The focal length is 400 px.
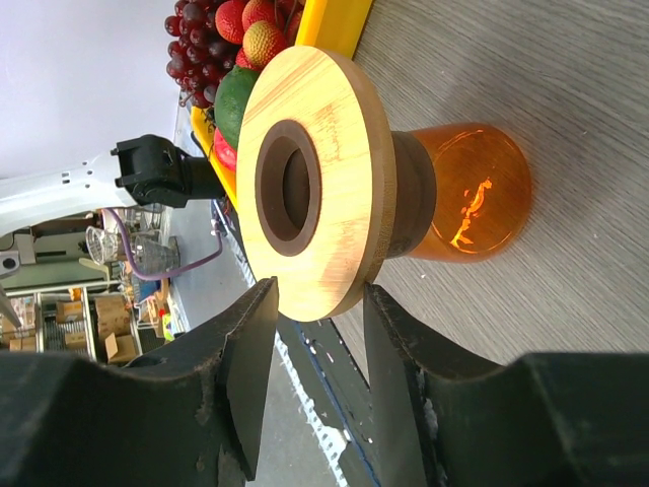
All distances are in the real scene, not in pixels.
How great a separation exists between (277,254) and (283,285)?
15 millimetres

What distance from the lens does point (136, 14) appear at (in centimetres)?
66.7

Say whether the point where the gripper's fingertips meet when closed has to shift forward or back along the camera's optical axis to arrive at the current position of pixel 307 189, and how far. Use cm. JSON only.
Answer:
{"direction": "forward", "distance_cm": 4.6}

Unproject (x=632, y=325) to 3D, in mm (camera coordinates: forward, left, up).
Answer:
(193, -150, -40)

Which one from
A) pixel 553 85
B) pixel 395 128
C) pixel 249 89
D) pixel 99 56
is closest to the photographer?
pixel 553 85

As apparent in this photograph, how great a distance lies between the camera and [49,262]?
3.919 m

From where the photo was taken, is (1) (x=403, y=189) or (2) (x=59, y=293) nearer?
(1) (x=403, y=189)

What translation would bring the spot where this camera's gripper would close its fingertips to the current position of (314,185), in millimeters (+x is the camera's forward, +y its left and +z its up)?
(10, 2, 41)

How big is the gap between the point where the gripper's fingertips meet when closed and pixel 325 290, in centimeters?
1.1

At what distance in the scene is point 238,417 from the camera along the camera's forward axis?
3.41 inches

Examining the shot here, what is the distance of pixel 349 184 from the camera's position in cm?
14.2

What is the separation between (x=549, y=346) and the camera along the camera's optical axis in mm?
227

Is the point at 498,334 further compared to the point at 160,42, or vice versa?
the point at 160,42

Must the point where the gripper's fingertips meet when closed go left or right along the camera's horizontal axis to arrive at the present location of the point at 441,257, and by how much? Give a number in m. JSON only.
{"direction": "right", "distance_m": 0.069}

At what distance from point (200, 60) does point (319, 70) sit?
33.2 cm

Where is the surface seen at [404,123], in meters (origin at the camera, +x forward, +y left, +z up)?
(0.306, -0.060, 0.093)

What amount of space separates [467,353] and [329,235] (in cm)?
8.3

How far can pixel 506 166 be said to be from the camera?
23.7cm

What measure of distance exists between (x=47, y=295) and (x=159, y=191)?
423.1 centimetres

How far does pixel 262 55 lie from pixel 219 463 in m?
0.331

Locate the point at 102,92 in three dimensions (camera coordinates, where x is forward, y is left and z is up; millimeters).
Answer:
(731, 415, 279)

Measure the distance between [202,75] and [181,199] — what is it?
0.172 metres

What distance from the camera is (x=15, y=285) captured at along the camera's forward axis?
370.5cm

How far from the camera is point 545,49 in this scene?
21.6cm

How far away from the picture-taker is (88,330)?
380.5 centimetres

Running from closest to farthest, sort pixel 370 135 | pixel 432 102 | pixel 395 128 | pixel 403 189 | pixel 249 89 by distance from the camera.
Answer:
pixel 370 135
pixel 403 189
pixel 432 102
pixel 395 128
pixel 249 89

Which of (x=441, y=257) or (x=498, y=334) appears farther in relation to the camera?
(x=498, y=334)
